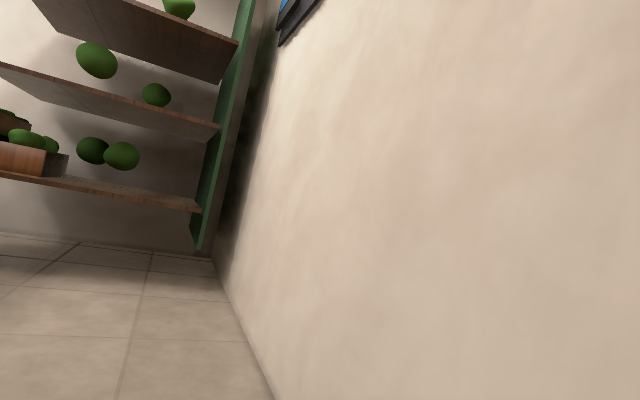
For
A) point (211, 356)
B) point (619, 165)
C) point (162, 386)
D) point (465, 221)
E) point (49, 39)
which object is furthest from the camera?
point (49, 39)

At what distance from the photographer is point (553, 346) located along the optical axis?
0.479 metres

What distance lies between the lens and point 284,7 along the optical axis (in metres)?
2.304

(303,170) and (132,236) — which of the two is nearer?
(303,170)

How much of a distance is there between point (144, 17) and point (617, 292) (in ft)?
8.942

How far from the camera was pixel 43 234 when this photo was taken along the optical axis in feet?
9.721

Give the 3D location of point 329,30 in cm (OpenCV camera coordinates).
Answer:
(4.5, -81.1, 161.8)

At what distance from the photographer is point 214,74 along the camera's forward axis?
3.090 meters

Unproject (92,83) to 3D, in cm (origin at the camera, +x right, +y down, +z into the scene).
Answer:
(-204.2, -104.6, 303.5)

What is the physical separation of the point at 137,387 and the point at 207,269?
75.00 inches

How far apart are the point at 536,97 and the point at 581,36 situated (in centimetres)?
10.3

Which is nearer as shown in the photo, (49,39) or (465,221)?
(465,221)

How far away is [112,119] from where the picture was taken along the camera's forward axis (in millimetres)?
3114

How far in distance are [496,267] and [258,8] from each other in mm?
3801

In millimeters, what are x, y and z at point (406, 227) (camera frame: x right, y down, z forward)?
(209, 67, 818)

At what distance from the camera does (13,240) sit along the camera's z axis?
2670mm

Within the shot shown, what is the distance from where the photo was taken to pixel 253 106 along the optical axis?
3.068 m

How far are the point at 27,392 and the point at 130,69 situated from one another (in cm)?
289.1

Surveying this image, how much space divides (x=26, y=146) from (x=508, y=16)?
2.592 metres

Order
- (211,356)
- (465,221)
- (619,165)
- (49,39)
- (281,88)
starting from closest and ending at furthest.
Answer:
1. (619,165)
2. (465,221)
3. (211,356)
4. (281,88)
5. (49,39)

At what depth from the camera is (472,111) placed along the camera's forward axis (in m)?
0.704

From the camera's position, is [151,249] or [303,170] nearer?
[303,170]

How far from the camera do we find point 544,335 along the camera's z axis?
493 millimetres
